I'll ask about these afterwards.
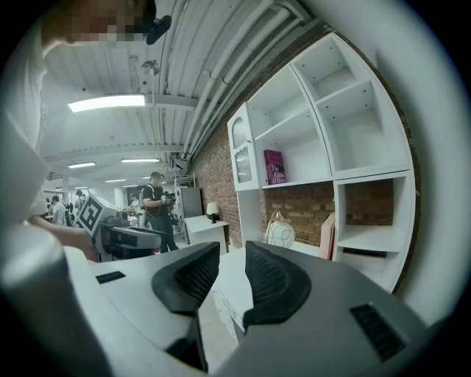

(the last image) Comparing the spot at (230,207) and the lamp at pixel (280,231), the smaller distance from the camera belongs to the lamp at pixel (280,231).
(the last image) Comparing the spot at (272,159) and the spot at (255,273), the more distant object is the spot at (272,159).
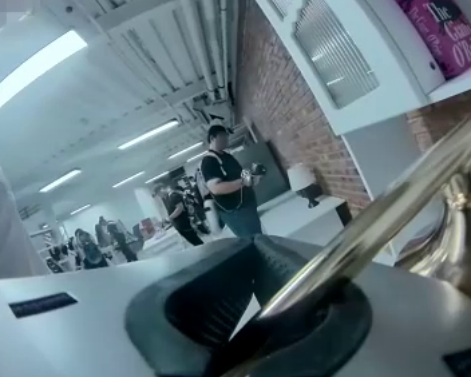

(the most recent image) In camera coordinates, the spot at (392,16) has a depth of 7.5 inches.
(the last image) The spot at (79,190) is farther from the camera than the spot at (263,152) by 28.0 inches.
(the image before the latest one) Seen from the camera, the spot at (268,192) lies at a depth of 40.9 inches.
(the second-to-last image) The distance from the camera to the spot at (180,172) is 157.0 inches.
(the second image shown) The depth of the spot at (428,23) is 6.5 inches.
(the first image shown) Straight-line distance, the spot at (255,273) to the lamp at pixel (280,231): 15.7 inches.
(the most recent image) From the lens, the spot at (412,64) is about 7.9 inches away.
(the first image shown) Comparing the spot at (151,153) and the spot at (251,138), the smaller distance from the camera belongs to the spot at (251,138).
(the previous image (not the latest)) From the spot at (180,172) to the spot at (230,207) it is 124.7 inches.
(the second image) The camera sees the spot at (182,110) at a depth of 131.0 inches.
